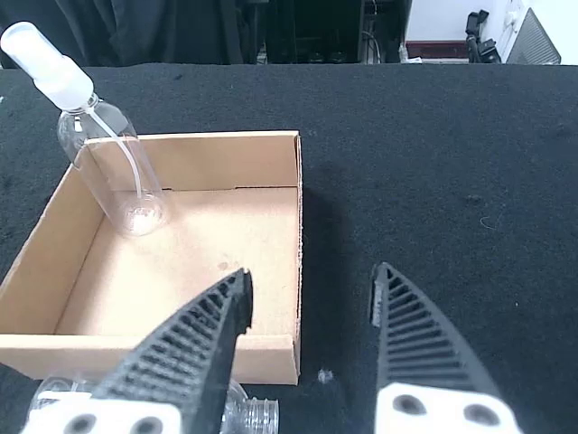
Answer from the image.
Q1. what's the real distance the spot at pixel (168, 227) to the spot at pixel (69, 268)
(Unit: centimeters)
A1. I'd say 6.4 cm.

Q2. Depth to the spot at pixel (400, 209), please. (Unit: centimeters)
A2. About 27.5 cm from the camera.

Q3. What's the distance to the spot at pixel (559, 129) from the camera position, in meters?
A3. 0.308 m from the camera.

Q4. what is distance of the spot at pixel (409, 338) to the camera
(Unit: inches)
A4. Close to 4.0 in.

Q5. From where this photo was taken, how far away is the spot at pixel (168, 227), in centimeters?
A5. 27.9 cm or so.

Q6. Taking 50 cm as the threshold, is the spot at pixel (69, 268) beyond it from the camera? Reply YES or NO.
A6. NO

